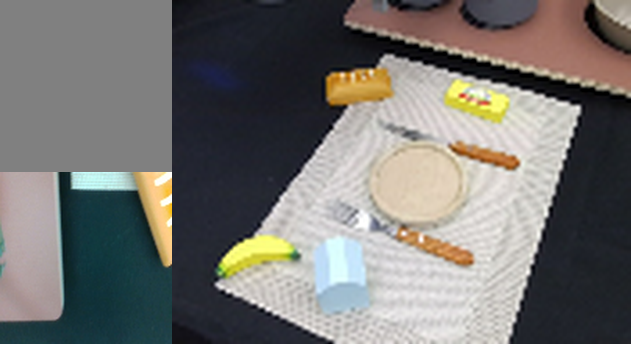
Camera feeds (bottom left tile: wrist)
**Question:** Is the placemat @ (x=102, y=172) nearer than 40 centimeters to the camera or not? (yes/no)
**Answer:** Yes.

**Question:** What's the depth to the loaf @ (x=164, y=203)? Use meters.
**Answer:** 0.161 meters.

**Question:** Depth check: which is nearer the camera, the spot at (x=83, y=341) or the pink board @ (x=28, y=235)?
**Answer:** The pink board @ (x=28, y=235).

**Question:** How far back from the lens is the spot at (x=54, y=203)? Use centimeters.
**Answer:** 16.8 centimeters.

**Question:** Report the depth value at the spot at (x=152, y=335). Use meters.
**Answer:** 0.229 meters.

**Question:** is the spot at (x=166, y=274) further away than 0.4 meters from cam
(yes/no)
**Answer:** No.

